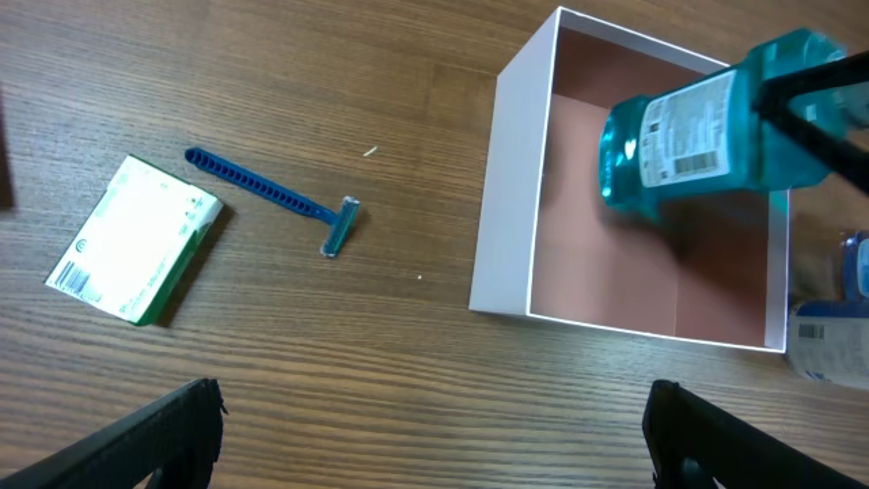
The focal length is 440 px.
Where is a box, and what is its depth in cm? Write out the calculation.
Position in the image: (122, 264)
Endpoints: (97, 306), (173, 176)
Apparent span = √((173 - 97)² + (306 - 176)²) = 151 px
Real span ≈ 8.5 cm
Distance = focal length × real span / apparent span = 440 × 8.5 / 151 = 24.8 cm
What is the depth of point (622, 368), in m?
0.354
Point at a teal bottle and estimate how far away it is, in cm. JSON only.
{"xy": [689, 144], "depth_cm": 24.5}
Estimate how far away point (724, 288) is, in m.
0.333
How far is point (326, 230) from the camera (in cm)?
30.7
